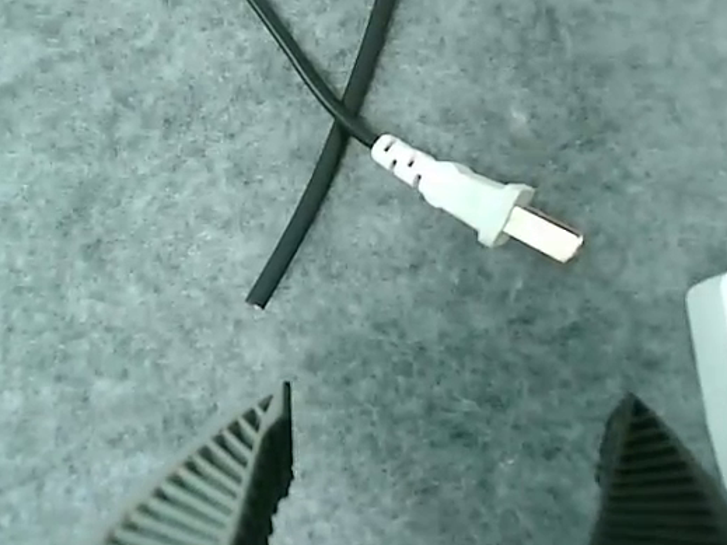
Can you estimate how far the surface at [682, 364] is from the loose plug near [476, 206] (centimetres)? roughly 5.6 cm
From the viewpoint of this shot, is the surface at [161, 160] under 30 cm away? yes
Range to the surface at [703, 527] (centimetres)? roughly 7.6 cm
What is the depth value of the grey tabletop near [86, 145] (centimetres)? roughly 14.5 cm
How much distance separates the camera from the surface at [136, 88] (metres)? roughly 0.145 m
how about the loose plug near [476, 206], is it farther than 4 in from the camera yes
